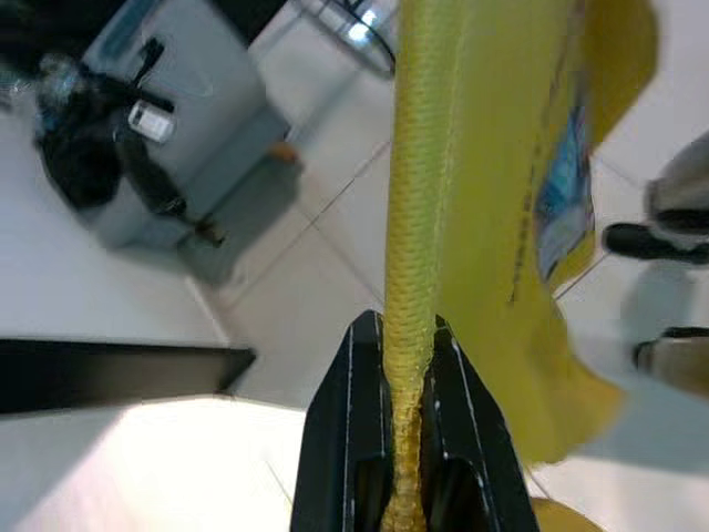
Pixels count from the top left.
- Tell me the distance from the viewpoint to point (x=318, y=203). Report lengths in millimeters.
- 1137 millimeters
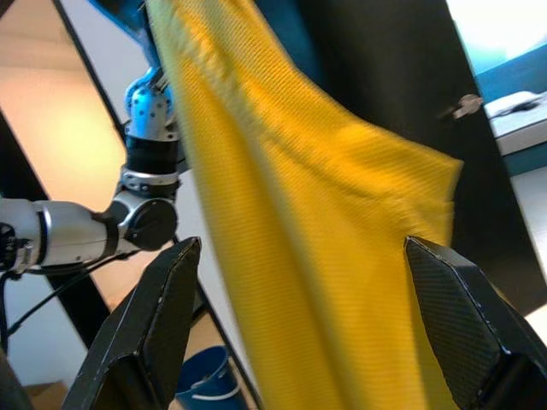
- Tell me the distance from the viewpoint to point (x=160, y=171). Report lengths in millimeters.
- 386 millimeters
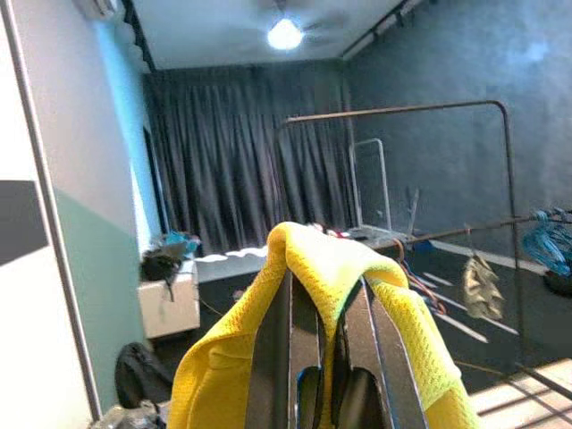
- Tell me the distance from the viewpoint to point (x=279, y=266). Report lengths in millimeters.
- 95 millimeters
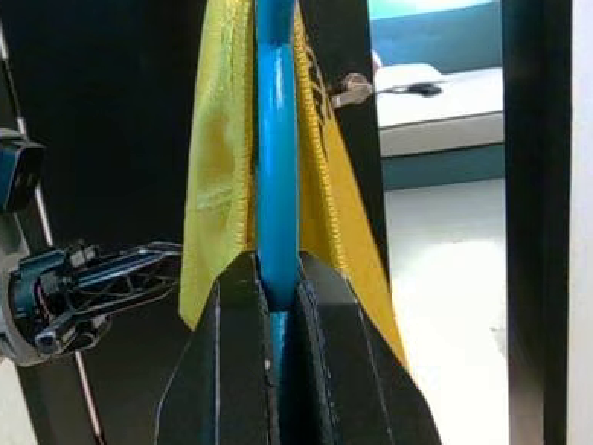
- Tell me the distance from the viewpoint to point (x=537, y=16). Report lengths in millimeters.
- 821 millimeters
